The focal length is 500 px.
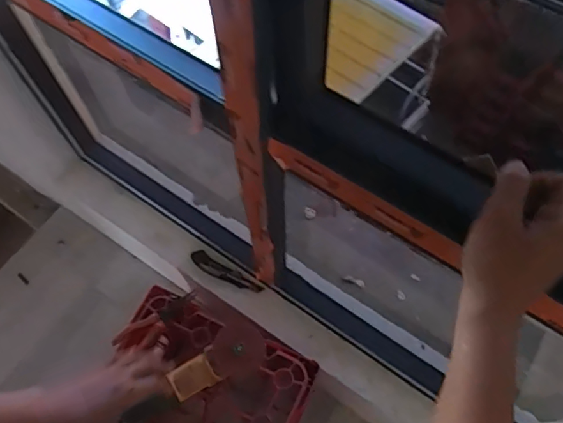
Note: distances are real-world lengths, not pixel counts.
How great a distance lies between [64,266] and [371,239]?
36.59 inches

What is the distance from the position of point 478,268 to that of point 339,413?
1.060 m

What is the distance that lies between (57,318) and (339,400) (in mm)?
826

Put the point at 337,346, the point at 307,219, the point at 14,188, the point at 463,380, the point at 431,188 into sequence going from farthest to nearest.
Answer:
1. the point at 14,188
2. the point at 307,219
3. the point at 337,346
4. the point at 431,188
5. the point at 463,380

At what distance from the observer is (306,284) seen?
1.125 meters

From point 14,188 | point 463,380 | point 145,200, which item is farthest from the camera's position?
point 14,188

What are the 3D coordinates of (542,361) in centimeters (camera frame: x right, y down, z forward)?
(70.9, 40.8, 138.0)

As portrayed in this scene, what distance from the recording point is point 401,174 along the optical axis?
1.857 feet

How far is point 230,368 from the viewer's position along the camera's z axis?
3.328ft

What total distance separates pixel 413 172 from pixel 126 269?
3.788 feet

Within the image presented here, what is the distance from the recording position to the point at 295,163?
1.834ft

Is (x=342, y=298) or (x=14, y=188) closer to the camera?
(x=342, y=298)

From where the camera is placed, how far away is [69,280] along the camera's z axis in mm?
1474

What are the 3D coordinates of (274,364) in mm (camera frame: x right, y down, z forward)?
(-14, 309, 1014)

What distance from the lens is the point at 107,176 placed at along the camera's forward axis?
1.261 m

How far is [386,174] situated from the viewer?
1.885 ft

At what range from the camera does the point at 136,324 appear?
1029 mm

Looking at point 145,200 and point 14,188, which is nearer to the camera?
point 145,200

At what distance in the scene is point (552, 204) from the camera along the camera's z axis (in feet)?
1.198

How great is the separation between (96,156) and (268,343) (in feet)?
2.056

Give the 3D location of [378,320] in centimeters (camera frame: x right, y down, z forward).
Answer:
(20.7, 23.1, 107.3)

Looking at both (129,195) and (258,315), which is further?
(129,195)

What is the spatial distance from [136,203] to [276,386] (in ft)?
1.862
